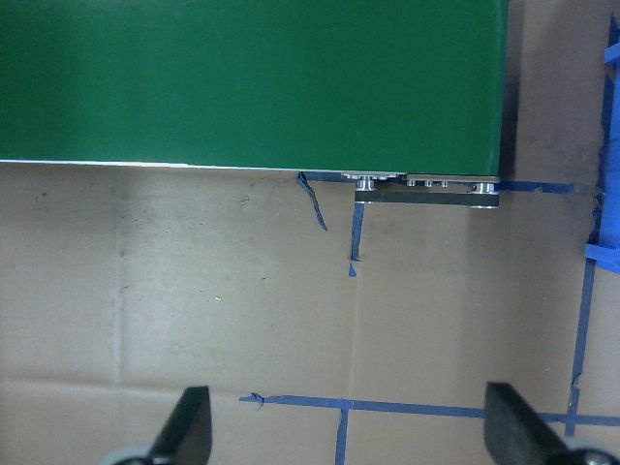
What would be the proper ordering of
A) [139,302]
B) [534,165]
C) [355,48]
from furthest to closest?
[139,302] → [534,165] → [355,48]

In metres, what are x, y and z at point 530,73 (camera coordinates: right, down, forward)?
(0.214, -0.156, 0.440)

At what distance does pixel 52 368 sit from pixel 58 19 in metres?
0.35

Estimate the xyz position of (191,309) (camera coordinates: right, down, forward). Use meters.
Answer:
(-0.128, 0.082, 0.478)

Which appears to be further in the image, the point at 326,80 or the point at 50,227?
the point at 50,227

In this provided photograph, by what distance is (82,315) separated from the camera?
48.4 centimetres

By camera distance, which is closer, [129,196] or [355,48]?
[355,48]

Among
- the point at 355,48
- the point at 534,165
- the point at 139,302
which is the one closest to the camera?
the point at 355,48

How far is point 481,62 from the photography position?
376mm

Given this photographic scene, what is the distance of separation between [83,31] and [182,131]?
0.12m

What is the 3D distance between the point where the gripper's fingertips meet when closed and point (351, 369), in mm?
330

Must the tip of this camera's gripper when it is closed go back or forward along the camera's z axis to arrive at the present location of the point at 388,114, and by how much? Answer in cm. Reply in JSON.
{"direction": "forward", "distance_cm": 22.3}

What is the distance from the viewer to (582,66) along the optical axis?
1.434 feet

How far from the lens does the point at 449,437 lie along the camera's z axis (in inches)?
18.85

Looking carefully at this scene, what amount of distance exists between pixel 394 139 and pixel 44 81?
1.018 ft

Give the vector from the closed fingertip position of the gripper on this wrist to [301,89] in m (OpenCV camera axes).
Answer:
(-0.020, -0.179, 0.224)

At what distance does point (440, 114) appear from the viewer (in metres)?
0.38

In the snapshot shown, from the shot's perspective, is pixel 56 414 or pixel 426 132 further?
pixel 56 414

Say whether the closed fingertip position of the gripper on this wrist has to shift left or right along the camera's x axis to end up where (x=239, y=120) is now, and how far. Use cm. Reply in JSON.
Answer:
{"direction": "left", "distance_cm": 7.4}

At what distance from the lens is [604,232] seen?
0.44m

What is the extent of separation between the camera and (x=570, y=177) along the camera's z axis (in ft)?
1.47

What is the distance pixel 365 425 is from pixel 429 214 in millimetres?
235

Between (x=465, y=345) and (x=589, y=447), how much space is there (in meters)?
0.17

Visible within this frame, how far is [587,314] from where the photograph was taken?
1.511 ft

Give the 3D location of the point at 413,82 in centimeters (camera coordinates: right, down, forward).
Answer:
(8.5, -12.6, 38.0)

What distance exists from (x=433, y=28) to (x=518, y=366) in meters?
0.34

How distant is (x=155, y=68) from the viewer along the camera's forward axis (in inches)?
15.26
